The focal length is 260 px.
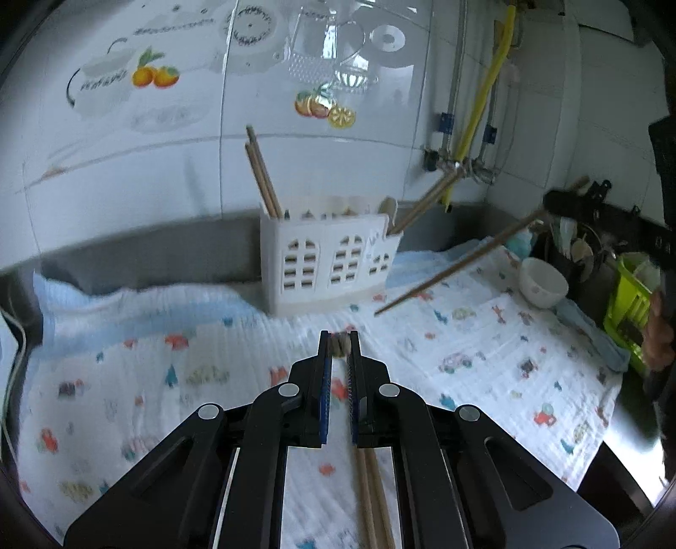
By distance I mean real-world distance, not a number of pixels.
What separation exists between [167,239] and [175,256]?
0.029m

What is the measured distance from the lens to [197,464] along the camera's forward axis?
0.043 meters

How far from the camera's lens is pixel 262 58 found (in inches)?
9.40

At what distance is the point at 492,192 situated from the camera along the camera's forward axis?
607 millimetres

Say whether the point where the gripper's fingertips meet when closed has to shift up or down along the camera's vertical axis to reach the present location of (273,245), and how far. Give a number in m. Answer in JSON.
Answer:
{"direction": "up", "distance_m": 0.064}

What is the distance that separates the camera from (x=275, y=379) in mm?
256

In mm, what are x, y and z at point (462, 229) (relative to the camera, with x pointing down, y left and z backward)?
(-108, -307, -598)

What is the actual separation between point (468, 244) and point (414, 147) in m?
0.274

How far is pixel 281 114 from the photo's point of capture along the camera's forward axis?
298 mm

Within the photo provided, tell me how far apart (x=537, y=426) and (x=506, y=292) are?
0.301 m

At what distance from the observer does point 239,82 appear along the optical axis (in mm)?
246

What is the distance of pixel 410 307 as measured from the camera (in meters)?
0.390

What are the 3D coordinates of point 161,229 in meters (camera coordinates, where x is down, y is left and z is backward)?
(-0.057, 0.236, -0.281)

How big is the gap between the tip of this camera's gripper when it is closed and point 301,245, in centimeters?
17.2

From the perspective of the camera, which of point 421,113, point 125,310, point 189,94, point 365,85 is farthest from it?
point 421,113

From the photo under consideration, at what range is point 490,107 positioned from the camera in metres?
0.413

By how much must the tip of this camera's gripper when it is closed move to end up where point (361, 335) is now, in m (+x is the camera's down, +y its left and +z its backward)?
(0.045, -0.027, -0.196)

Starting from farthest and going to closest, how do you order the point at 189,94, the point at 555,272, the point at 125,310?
the point at 555,272 → the point at 125,310 → the point at 189,94

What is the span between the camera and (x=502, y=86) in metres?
0.433

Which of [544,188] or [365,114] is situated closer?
[365,114]

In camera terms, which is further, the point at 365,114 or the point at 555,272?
the point at 555,272

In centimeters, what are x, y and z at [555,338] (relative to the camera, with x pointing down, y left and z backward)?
(12.2, -39.9, -34.8)

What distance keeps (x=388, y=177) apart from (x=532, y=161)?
405mm

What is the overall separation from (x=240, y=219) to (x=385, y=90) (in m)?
0.305

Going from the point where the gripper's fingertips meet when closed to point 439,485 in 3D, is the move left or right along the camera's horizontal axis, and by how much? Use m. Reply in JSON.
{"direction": "right", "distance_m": 0.022}

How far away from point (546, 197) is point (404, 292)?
311mm

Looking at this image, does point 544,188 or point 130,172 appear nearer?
point 130,172
